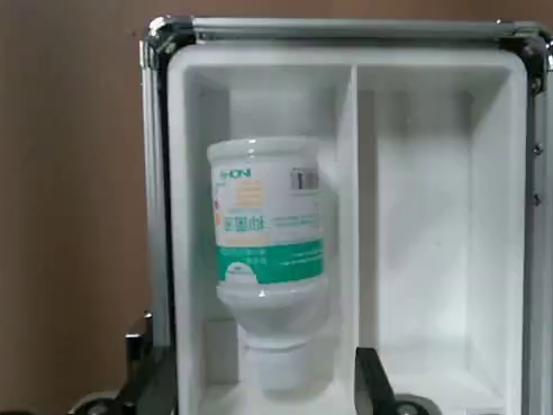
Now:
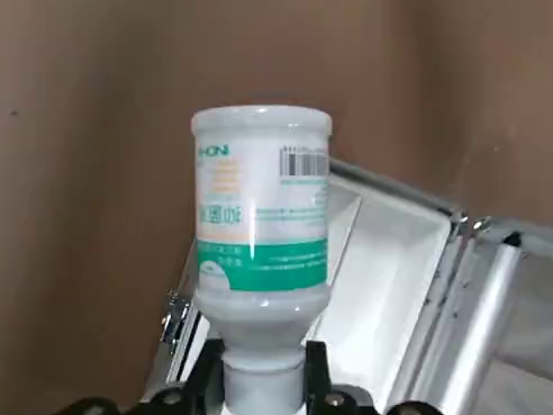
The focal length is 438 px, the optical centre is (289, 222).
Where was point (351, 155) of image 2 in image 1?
hidden
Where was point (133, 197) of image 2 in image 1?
[106, 208]
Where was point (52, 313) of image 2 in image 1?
[63, 376]
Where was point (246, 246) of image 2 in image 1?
moved
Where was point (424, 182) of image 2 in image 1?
hidden
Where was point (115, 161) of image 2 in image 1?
[70, 172]
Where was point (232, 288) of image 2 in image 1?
moved
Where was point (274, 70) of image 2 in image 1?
out of view
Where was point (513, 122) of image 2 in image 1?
out of view
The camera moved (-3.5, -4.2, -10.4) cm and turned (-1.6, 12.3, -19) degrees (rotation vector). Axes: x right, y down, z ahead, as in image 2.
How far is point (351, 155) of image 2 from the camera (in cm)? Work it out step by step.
In image 1: hidden, so can't triangulate
Estimated depth ≈ 38.9 cm
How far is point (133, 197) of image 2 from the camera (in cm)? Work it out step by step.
In image 1: (106, 208)
Lens distortion: small
Corrected for the turn = (106, 208) rotated by (1.6, -12.3, 19) degrees = (3, 110)
Shift in x = 3 − 133 = -130 px
Pixels from centre = 3 − 289 = -286 px
Depth = (focal length × move right − pixels from centre × move ahead) ÷ shift = (438 × (-3.5) − (-286) × (-10.4)) ÷ (-130) = (-1533 − 2974.4) ÷ (-130) = -4507.4 ÷ (-130) = 34.7 cm
